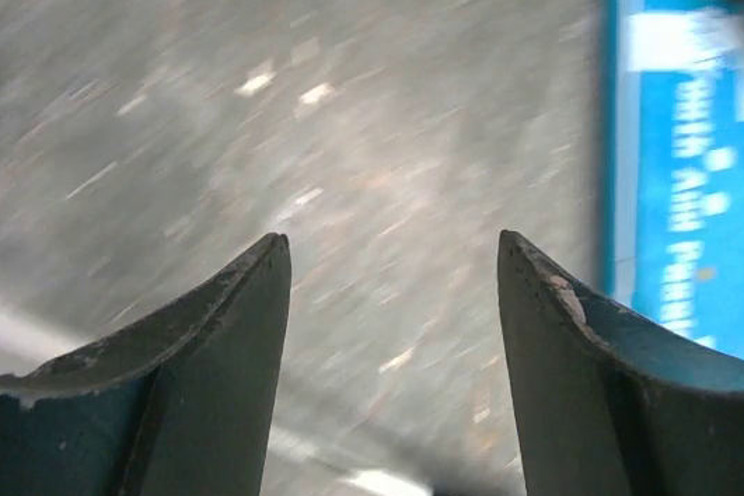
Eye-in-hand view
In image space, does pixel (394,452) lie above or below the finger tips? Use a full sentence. In the image, pixel (394,452) is below the finger tips.
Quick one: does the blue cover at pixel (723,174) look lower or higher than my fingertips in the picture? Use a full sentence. The blue cover at pixel (723,174) is higher in the picture.
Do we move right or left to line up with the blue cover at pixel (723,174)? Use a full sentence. Relative to the end effector, the blue cover at pixel (723,174) falls on the right.
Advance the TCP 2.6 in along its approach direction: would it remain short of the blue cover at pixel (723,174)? yes
